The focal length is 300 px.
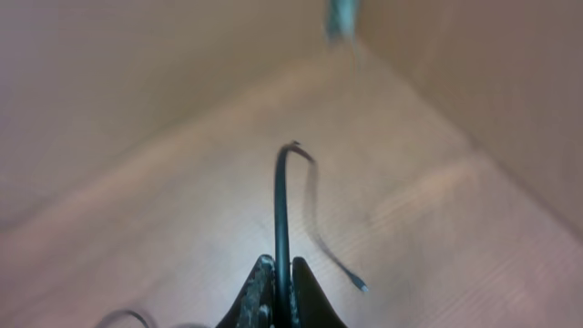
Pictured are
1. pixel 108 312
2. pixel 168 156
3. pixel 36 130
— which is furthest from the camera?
pixel 168 156

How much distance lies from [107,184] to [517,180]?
2.555 ft

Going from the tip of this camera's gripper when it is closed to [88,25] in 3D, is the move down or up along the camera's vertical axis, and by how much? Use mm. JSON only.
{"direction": "up", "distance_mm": 217}

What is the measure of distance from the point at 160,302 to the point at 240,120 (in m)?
0.370

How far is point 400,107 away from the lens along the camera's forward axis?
611 millimetres

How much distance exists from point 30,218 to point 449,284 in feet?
2.532

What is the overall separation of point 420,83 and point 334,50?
211 mm

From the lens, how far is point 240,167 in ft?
1.913

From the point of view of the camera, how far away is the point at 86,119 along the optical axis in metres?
0.491

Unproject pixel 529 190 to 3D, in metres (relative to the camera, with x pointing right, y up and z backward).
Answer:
(0.422, -0.049, -0.512)

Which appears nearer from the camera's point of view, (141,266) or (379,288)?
(379,288)

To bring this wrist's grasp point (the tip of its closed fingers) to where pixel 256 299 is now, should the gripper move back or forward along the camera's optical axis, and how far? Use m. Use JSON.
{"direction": "back", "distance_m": 0.029}

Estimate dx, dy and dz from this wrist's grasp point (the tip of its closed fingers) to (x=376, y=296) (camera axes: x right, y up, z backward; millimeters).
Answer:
(140, -178, -372)

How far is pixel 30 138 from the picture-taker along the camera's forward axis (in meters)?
0.460

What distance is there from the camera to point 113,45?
0.426 meters

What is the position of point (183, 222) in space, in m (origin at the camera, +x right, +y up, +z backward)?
(-0.194, -0.111, -0.545)

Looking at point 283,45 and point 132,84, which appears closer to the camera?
point 132,84

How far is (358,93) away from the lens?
0.635 m

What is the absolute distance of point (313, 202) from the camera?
541 mm

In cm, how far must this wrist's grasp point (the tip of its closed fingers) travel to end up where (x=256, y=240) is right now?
44.1

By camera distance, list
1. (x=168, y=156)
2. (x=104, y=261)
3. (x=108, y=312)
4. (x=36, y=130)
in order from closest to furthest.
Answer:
(x=36, y=130), (x=108, y=312), (x=104, y=261), (x=168, y=156)

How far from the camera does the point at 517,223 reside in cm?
49.5

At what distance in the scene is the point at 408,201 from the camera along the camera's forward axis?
527 mm

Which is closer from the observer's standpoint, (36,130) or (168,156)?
(36,130)

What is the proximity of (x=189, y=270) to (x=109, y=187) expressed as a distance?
0.244 metres

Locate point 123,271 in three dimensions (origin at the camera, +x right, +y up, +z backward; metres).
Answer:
(-0.291, -0.190, -0.515)

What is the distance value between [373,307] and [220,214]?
30.3 centimetres
